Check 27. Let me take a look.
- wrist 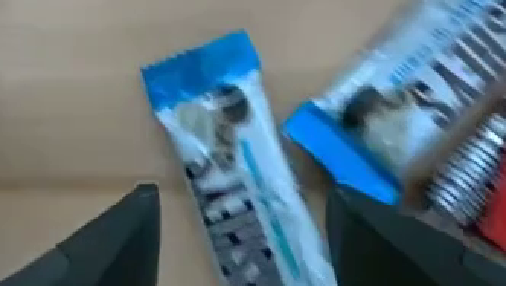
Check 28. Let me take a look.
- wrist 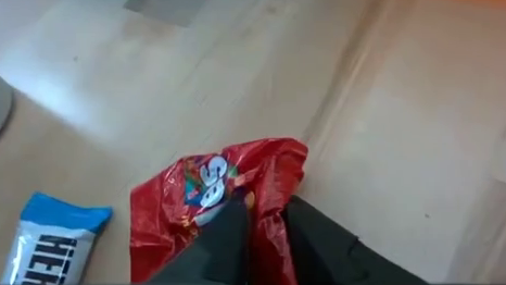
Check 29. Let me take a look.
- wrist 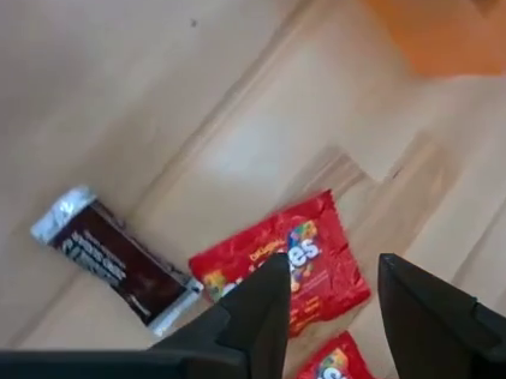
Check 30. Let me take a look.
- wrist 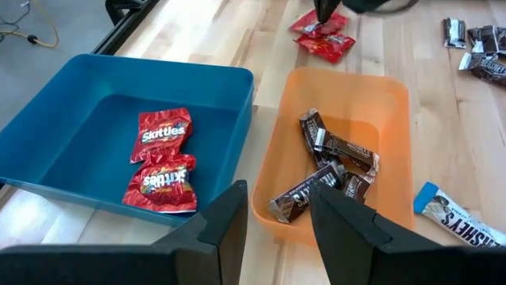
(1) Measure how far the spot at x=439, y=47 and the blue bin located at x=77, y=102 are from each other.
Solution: 21.3 inches
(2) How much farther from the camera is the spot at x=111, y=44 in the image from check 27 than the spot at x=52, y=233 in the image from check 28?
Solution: 1.1 inches
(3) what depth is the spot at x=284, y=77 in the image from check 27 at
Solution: 5.5 inches
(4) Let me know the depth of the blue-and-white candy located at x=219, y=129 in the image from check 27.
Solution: 5.1 inches
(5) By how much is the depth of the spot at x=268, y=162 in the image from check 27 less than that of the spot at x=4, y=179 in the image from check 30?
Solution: 4.7 inches
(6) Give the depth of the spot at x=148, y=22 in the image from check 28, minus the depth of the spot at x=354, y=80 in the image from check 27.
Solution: 0.9 inches
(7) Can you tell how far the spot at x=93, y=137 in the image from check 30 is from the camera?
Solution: 13.8 inches
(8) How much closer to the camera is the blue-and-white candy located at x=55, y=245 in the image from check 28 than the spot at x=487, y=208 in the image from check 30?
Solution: 5.7 inches
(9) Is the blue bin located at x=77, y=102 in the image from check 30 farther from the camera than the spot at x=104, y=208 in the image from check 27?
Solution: yes
